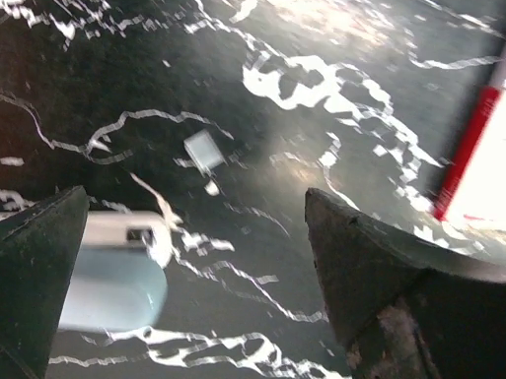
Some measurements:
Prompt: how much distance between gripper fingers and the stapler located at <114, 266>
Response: Approx. 0.041 m

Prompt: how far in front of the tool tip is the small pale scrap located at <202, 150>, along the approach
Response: Approx. 0.034 m

